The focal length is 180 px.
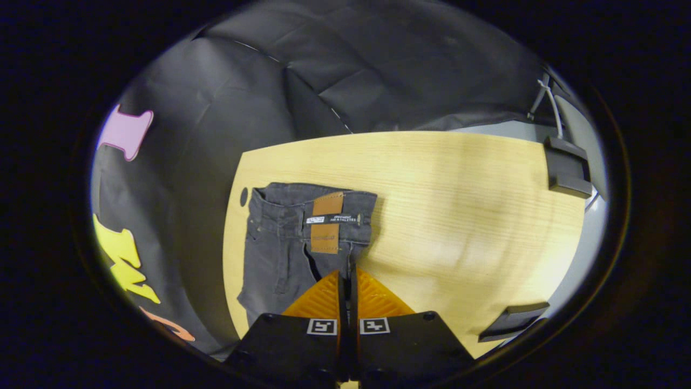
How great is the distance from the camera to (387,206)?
172 mm

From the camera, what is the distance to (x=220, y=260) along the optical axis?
475 mm

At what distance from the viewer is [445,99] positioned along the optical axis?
56.8 centimetres

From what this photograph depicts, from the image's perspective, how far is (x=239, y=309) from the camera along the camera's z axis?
36.7cm

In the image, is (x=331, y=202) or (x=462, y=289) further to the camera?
(x=331, y=202)

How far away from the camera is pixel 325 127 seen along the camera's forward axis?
2.356ft

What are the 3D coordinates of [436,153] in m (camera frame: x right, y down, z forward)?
(0.089, -0.051, 0.153)

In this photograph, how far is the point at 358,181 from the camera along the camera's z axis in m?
0.199

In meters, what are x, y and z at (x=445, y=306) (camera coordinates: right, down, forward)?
(0.092, 0.114, 0.113)

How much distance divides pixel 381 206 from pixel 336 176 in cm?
7.8

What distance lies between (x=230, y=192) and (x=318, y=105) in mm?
535

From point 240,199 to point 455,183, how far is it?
49.0cm

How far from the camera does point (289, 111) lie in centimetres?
55.0

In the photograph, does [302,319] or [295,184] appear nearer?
[302,319]

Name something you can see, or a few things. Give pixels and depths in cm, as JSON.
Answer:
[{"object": "wooden table", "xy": [459, 206], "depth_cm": 13.2}, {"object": "waist", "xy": [303, 216], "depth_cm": 22.0}]

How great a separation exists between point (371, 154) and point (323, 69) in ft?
1.938

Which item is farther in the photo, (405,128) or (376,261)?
(405,128)

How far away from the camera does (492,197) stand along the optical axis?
0.114 m
